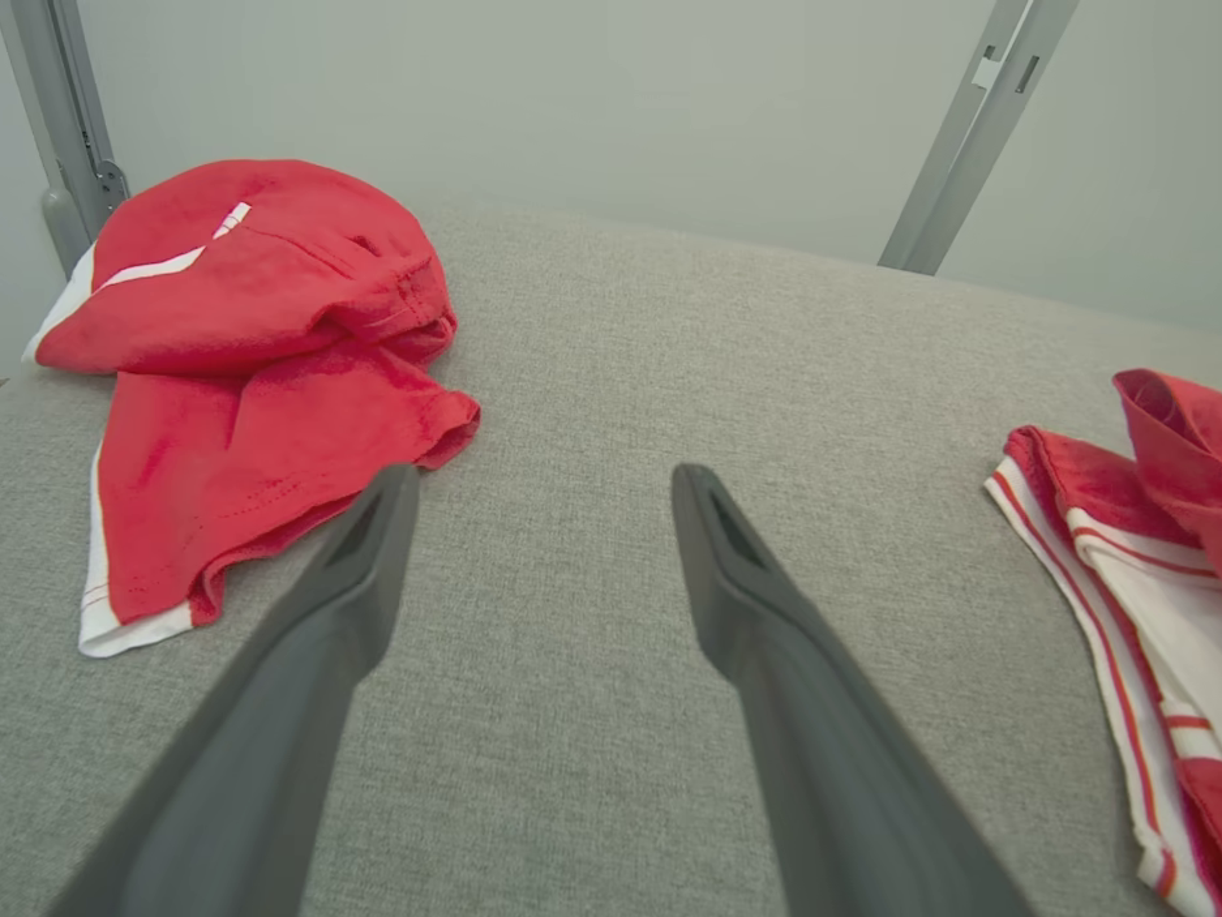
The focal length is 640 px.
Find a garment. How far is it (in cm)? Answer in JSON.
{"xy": [254, 298], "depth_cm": 25.7}
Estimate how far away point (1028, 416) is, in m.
0.305
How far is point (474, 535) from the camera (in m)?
0.221
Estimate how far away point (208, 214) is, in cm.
33.7
